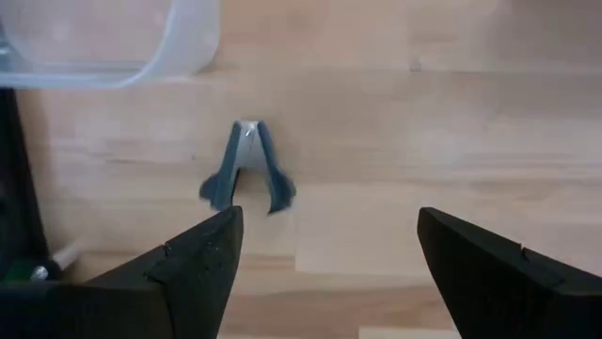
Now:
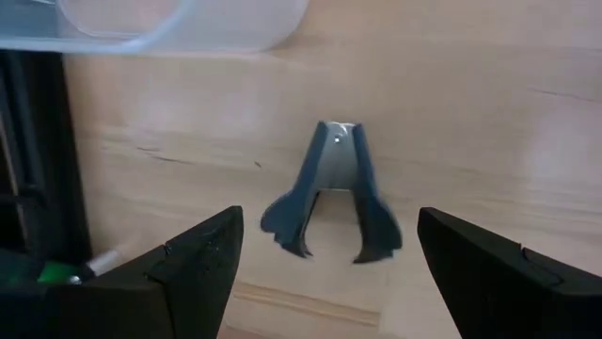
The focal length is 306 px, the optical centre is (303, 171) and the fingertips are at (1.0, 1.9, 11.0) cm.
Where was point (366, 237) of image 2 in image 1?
[273, 196]
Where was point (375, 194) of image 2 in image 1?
[277, 166]
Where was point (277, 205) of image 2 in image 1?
[210, 181]
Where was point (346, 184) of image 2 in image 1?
[257, 162]
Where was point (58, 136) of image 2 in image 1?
[12, 151]
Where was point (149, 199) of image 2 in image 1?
[102, 196]
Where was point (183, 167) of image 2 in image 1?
[131, 166]
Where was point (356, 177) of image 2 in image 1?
[263, 157]
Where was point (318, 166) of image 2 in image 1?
[236, 152]
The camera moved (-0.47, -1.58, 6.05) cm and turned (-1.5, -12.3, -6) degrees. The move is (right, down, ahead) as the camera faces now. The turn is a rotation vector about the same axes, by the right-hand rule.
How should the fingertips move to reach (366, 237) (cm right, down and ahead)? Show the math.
In image 1: (273, 196)
Lens distortion: small
Corrected for the turn = (273, 196) rotated by (1.5, 12.3, 6) degrees = (337, 188)
Disparity in y = 188 - 237 = -49 px
Pixels from centre = 188 - 171 = 17 px
Depth = (focal length * move down - pixels from centre * move ahead) / disparity = (306 * (-1.58) - 17 * 6.05) / (-49) = (-483.48 - 102.85) / (-49) = -586.33 / (-49) = 12.0 cm
Right of the camera = (x - centre x) * depth / focal length = (366 - 303) * 12.0 / 306 = 2.5 cm
Down from the camera = (y - centre y) * depth / focal length = (237 - 171) * 12.0 / 306 = 2.6 cm
From the fingertips = (right, down, depth) - fingertips = (2.5, 2.6, 12.0) - (1.0, 1.9, 11.0) = (1.5, 0.7, 1.0) cm
If I closed now, would that point be between the fingertips? maybe
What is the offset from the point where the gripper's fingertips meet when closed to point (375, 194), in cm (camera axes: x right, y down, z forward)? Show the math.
In image 1: (277, 166)
Lens distortion: small
Corrected for the turn = (277, 166) rotated by (1.5, 12.3, 6) degrees = (344, 159)
Disparity in y = 159 - 194 = -35 px
Pixels from centre = 159 - 171 = -12 px
Depth = (focal length * move down - pixels from centre * move ahead) / disparity = (306 * (-1.58) - (-12) * 6.05) / (-35) = (-483.48 - (-72.6)) / (-35) = -410.88 / (-35) = 11.7 cm
Right of the camera = (x - centre x) * depth / focal length = (375 - 303) * 11.7 / 306 = 2.8 cm
Down from the camera = (y - centre y) * depth / focal length = (194 - 171) * 11.7 / 306 = 0.9 cm
From the fingertips = (right, down, depth) - fingertips = (2.8, 0.9, 11.7) - (1.0, 1.9, 11.0) = (1.8, -1.0, 0.7) cm
If I closed now, would that point be between the fingertips? maybe
